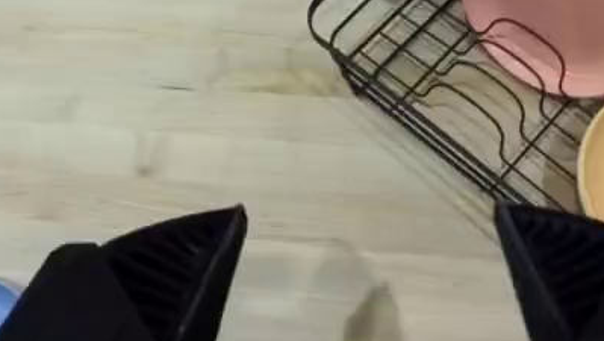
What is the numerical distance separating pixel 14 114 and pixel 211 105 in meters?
0.190

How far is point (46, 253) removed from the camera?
50.5 centimetres

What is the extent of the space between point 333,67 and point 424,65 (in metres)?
0.084

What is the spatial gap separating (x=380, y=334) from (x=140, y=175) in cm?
25.4

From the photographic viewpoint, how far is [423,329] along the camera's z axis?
430mm

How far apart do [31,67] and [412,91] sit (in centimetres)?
37.3

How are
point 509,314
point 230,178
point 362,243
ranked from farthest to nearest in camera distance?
1. point 230,178
2. point 362,243
3. point 509,314

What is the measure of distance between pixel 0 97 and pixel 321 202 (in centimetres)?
33.2

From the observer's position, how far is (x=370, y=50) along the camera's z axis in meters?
0.515

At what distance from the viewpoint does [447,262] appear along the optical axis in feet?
1.450

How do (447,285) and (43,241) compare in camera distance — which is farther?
(43,241)

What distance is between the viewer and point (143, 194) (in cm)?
50.7

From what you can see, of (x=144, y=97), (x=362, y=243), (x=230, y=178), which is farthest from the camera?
(x=144, y=97)

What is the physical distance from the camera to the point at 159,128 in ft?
1.727

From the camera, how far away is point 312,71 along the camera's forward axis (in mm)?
519

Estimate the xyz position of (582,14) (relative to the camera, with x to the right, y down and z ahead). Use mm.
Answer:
(217, -122, 408)

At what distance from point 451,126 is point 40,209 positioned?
37.2 centimetres

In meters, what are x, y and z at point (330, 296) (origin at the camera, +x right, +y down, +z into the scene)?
(0.024, 0.102, 0.450)

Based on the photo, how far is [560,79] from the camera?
44.3 cm

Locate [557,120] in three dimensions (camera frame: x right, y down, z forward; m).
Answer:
(0.221, -0.043, 0.458)

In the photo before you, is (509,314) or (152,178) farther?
(152,178)

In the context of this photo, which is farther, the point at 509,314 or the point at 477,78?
the point at 477,78

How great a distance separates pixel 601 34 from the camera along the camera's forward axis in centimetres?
40.6
